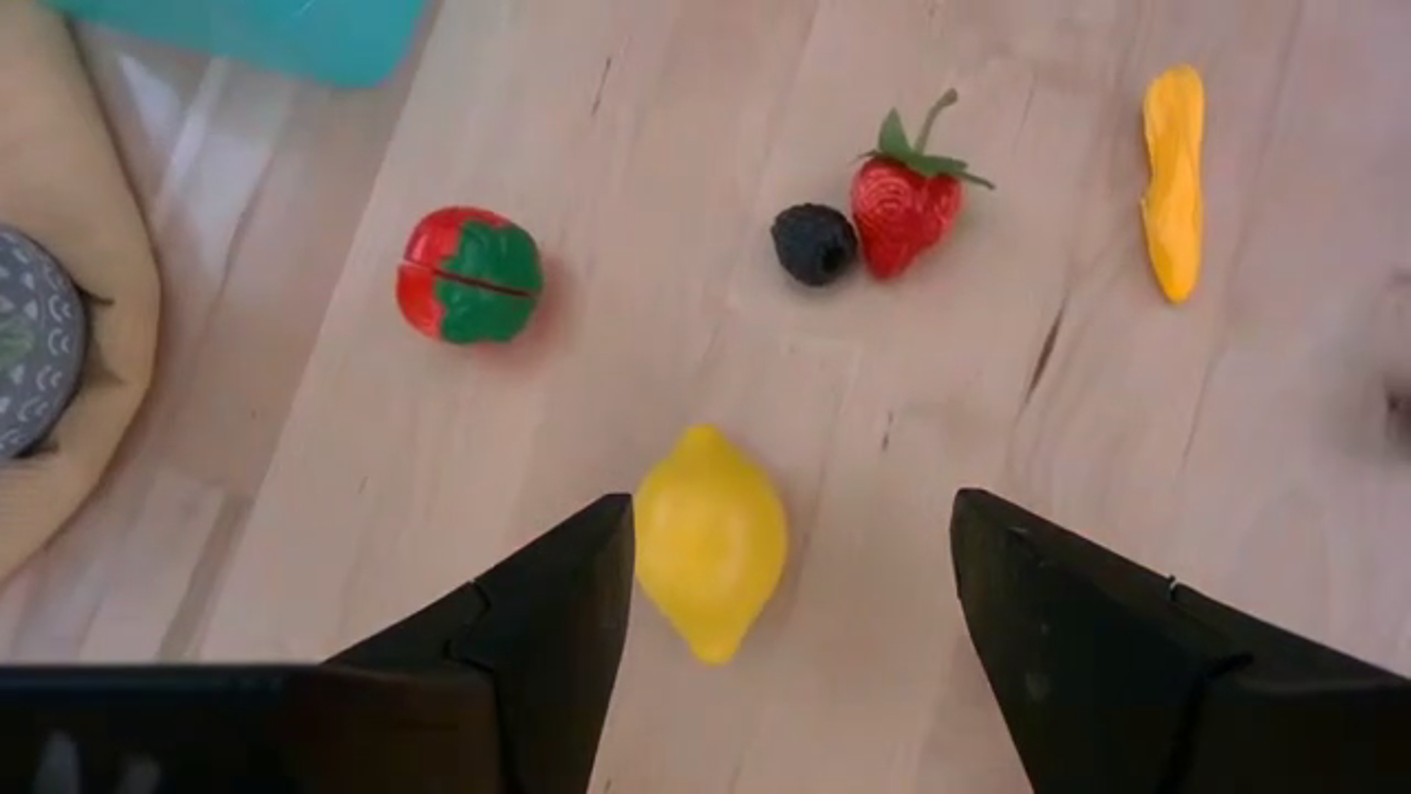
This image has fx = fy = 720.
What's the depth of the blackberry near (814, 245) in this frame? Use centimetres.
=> Roughly 21.1 centimetres
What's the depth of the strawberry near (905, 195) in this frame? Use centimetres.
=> Roughly 20.0 centimetres
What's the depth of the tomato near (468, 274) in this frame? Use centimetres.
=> Roughly 20.5 centimetres
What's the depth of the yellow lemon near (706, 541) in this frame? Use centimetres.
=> Roughly 18.2 centimetres
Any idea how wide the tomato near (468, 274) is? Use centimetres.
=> Roughly 4.1 centimetres
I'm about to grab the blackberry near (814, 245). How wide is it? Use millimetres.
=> Roughly 23 millimetres
